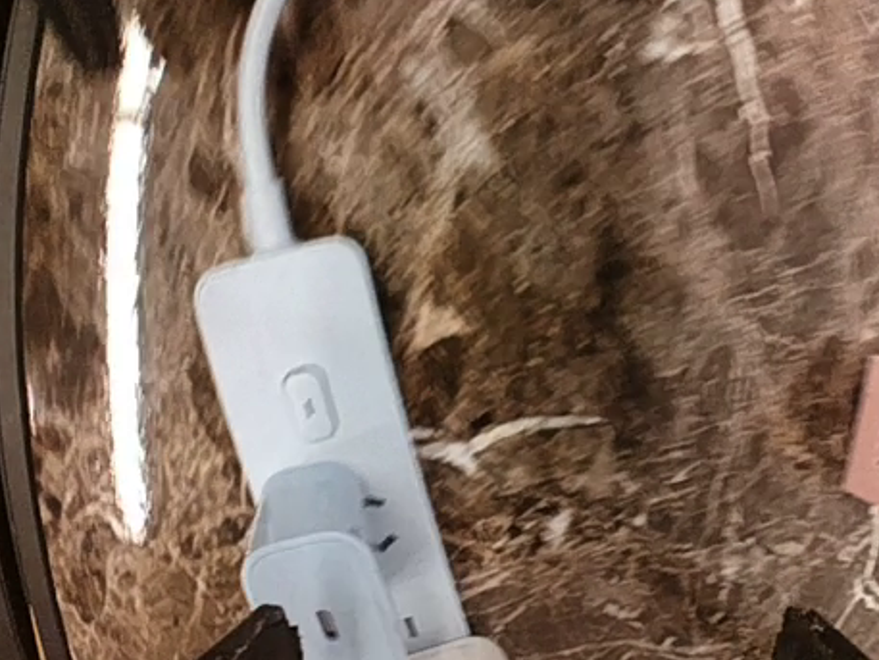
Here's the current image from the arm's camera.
Input: Scanning the photo from its right edge to its left, does the centre come after or before the power strip?
A. before B. after
Output: A
Input: If this photo were printed on thin paper and viewed from the printed side, on which side would the power strip be: left or right?
A. right B. left
Output: B
